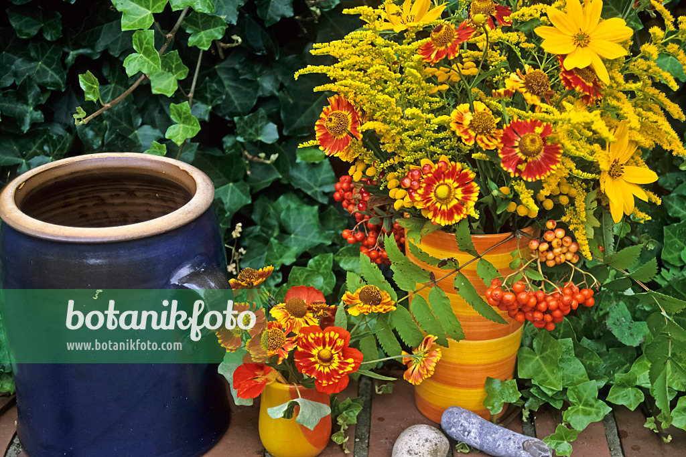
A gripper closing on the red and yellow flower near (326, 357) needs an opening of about 7.5cm.
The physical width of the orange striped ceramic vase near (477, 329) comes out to 12.7cm.
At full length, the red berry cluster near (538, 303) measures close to 11.0cm.
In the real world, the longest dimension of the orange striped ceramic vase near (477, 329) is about 19.9cm.
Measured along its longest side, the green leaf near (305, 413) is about 6.6cm.
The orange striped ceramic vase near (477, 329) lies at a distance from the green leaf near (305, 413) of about 22.4cm.
